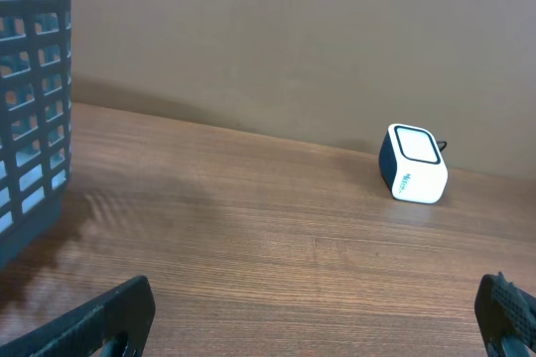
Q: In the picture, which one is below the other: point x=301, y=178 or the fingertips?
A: the fingertips
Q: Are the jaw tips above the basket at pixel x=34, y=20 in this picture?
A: no
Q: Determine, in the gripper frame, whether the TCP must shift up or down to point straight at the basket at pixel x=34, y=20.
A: up
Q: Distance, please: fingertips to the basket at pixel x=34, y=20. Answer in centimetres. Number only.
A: 26.9
